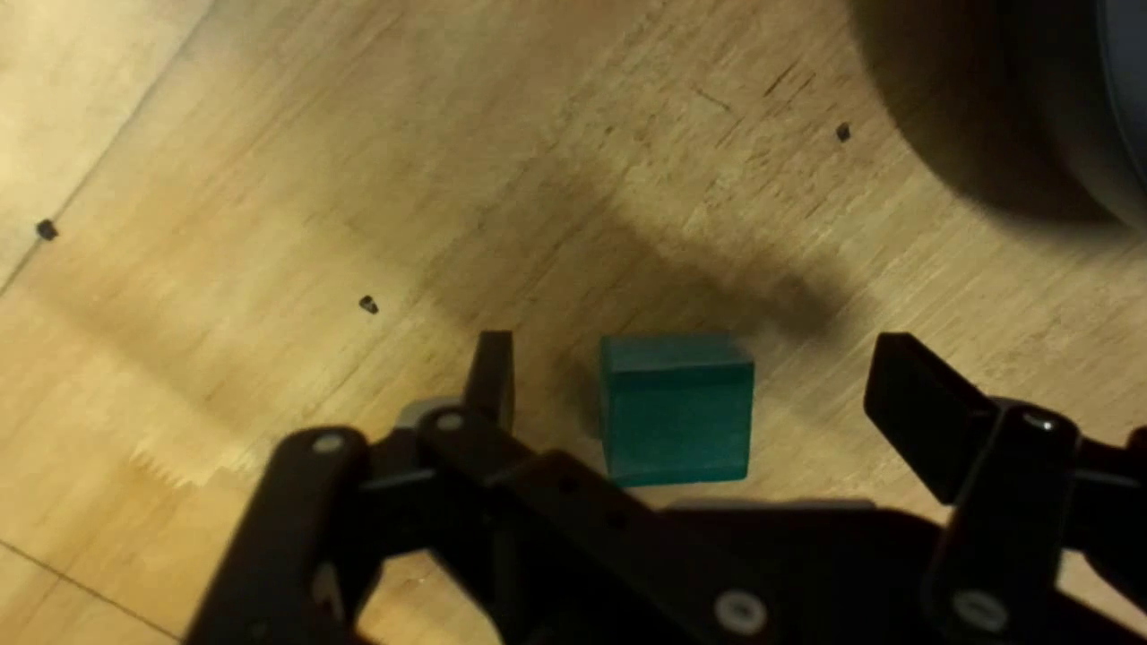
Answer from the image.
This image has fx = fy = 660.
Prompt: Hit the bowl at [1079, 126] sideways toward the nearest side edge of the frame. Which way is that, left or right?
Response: right

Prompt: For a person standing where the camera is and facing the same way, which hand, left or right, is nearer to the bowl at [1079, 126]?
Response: right

